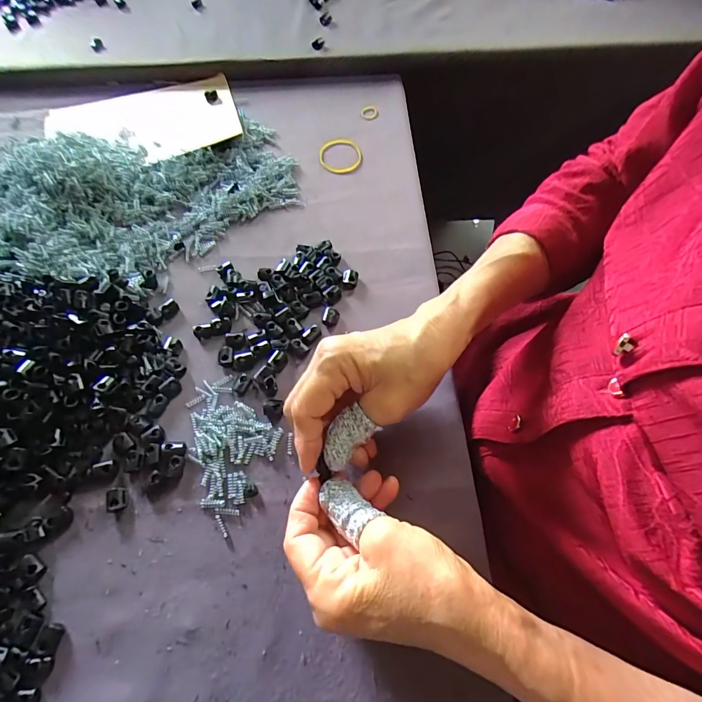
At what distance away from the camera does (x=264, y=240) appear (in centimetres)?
36.9

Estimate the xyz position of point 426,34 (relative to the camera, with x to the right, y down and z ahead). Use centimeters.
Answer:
(9.7, -40.7, 51.2)

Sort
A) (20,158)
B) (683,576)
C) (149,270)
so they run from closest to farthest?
(683,576)
(149,270)
(20,158)

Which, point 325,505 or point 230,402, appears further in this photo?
point 230,402

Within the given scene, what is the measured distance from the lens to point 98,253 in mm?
350

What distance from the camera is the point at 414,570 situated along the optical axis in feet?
0.615

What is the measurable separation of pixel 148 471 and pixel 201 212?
0.789 ft

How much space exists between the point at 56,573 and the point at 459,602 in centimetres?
24.5

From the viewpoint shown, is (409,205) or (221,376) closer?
(221,376)

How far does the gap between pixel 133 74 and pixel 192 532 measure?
0.533 m

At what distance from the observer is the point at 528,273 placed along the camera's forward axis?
274mm

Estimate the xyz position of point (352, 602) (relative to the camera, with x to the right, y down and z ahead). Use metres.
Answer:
(0.001, 0.118, 0.188)

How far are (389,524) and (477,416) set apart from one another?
4.93 inches

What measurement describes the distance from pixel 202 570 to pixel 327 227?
11.71 inches

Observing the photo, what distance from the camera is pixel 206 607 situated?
0.241m

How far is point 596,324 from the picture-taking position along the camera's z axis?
9.97 inches

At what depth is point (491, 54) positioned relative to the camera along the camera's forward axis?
1.640ft

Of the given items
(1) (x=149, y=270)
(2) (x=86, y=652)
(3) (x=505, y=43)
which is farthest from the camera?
(3) (x=505, y=43)

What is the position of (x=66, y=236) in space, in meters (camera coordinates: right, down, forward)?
(-0.249, -0.100, 0.349)

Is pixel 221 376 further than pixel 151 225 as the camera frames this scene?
No

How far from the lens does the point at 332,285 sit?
1.116 ft

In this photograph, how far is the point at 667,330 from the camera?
6.62 inches

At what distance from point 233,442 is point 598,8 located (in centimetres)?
69.0
